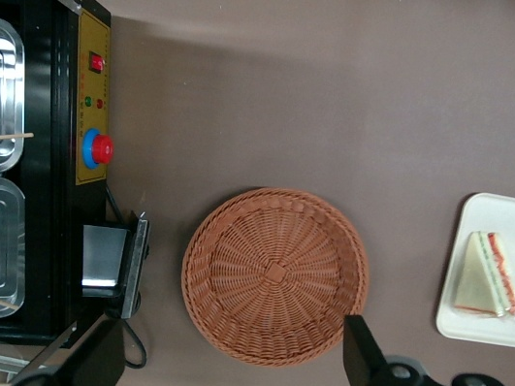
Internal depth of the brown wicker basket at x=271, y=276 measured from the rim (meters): 0.039 m
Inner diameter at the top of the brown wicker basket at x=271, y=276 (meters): 0.275 m
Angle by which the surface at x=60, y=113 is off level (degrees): 13°
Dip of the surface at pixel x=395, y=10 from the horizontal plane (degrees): 0°
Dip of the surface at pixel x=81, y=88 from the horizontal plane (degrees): 89°
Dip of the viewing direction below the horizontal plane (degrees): 82°
